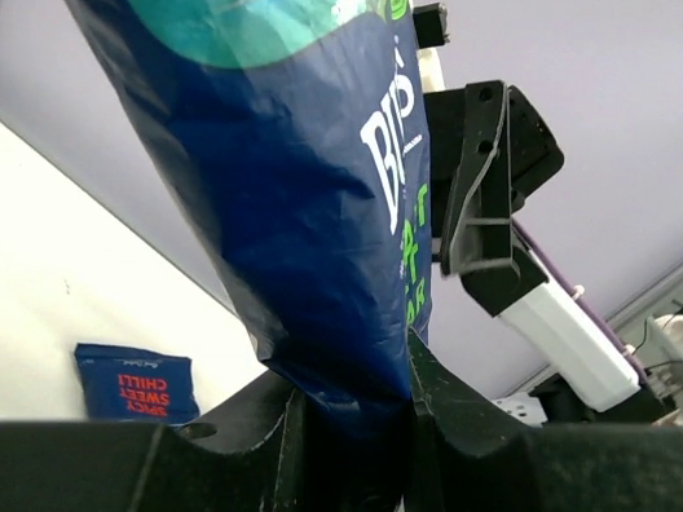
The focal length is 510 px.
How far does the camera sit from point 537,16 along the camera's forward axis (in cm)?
63.7

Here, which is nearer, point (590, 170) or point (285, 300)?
point (285, 300)

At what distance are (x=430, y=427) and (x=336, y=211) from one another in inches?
1.39

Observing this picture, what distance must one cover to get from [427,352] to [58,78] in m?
0.874

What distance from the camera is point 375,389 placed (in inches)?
3.48

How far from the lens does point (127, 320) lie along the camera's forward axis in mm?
644

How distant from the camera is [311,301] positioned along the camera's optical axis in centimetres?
7.5

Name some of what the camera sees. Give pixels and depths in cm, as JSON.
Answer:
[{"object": "table", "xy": [31, 268], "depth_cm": 60.5}, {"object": "bag", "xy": [303, 190], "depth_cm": 6.6}]

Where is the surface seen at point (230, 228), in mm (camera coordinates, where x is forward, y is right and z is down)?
(68, -15, -4)

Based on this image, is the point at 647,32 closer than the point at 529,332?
No

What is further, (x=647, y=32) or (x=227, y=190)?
(x=647, y=32)

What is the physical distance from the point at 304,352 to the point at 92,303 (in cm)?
62.3

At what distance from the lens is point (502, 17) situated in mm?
646

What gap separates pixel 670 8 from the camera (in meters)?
0.603

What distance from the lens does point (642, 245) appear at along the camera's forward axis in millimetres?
708

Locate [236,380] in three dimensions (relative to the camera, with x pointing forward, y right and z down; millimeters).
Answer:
(690, -143, 171)

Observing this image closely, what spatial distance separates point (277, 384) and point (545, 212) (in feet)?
2.300

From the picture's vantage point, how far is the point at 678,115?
64.2 cm
